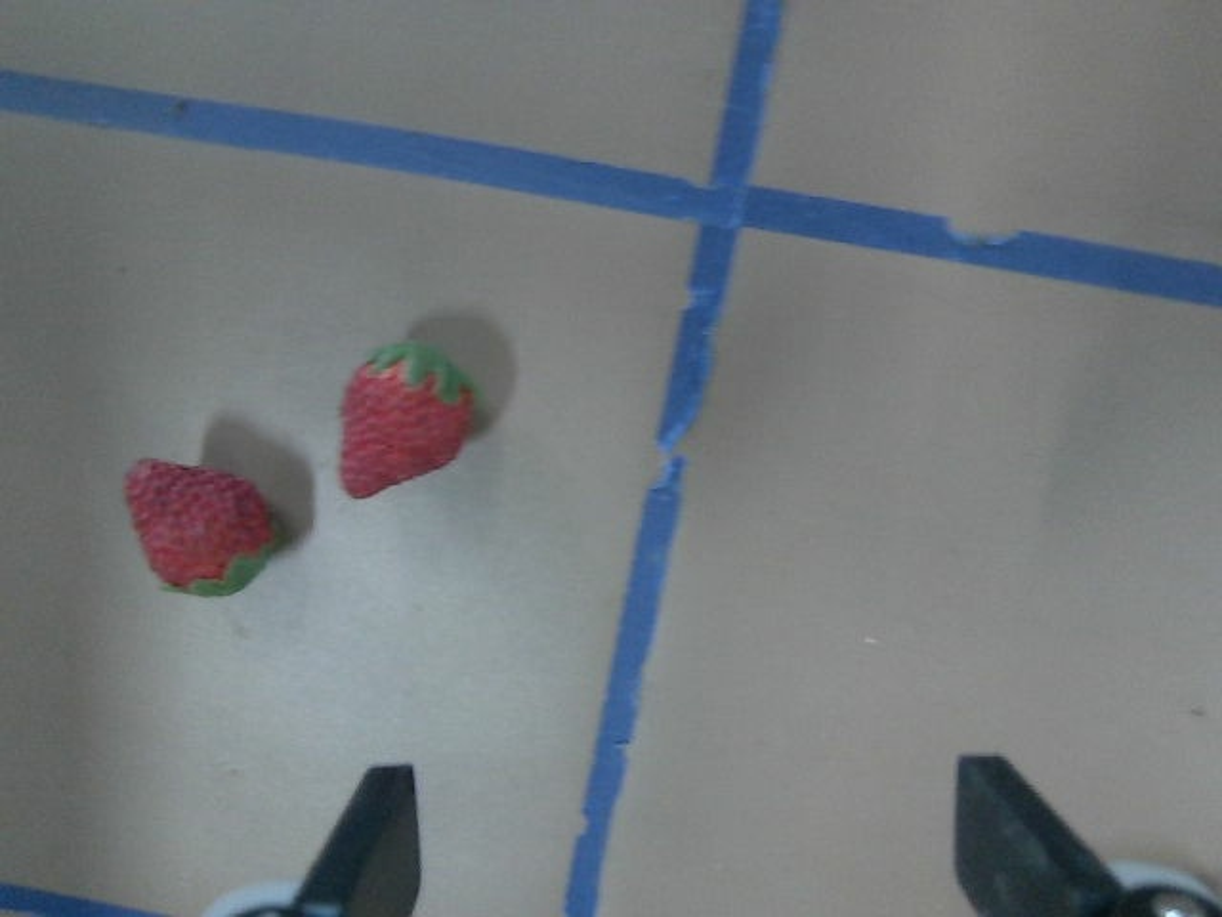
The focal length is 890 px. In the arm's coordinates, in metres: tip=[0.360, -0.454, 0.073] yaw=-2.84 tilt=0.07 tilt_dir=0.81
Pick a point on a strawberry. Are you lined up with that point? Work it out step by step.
Strawberry: at (409, 402)
Going straight down, the gripper lands at: (678, 635)
Offset right in the picture: about -0.061 m
Offset up in the picture: about 0.066 m
Picture right, in the arm's axes = (cos(yaw), sin(yaw)) = (cos(-2.84), sin(-2.84)) = (-0.955, -0.297)
Picture up, in the arm's axes = (-sin(yaw), cos(yaw)) = (0.297, -0.955)
Move = offset right * picture right + offset up * picture up = -0.061 * (-0.955, -0.297) + 0.066 * (0.297, -0.955) = (0.078, -0.045) m
New position = tip + move = (0.360, -0.454) + (0.078, -0.045) = (0.438, -0.499) m
Distance to move = sqrt(0.078^2 + (-0.045)^2) = 0.090 m
Lined up (within 0.02 m)? 0.090 >= 0.02, so no
